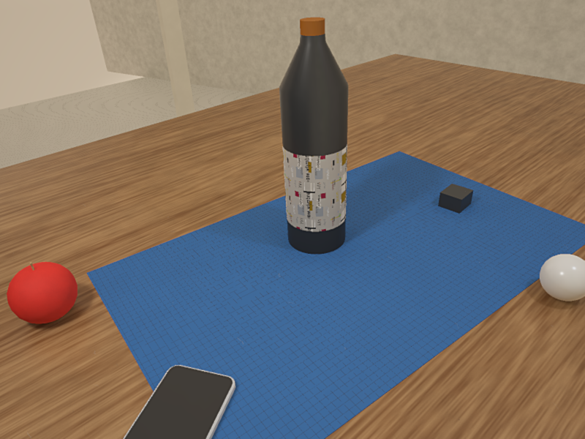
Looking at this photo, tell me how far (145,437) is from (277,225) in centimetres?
38.5

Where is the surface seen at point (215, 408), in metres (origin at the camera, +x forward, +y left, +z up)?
(0.442, 0.075, -0.184)

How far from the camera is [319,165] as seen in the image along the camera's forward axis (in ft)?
1.93

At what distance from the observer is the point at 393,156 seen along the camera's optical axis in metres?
0.94

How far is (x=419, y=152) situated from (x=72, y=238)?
0.68 meters

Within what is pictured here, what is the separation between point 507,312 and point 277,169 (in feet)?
1.68

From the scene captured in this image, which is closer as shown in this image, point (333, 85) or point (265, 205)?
point (333, 85)

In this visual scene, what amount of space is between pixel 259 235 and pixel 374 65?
1.11 m

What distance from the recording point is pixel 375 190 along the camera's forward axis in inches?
32.24

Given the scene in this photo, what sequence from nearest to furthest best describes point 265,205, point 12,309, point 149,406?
1. point 149,406
2. point 12,309
3. point 265,205

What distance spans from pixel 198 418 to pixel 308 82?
384 mm

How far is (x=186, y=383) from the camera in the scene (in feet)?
1.54

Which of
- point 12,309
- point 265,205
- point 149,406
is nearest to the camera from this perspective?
point 149,406

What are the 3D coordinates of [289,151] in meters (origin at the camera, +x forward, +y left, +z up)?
(0.596, 0.004, 0.089)

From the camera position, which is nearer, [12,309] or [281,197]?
[12,309]

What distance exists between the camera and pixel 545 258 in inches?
24.83

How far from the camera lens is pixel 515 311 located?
0.55 m

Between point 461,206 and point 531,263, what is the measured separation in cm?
15.0

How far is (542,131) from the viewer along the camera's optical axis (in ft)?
3.35

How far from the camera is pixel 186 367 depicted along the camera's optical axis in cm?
48.6

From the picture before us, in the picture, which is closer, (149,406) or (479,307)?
(149,406)

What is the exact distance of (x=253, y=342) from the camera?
0.52m

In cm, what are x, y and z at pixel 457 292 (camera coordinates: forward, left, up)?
(58.0, -21.1, -9.3)
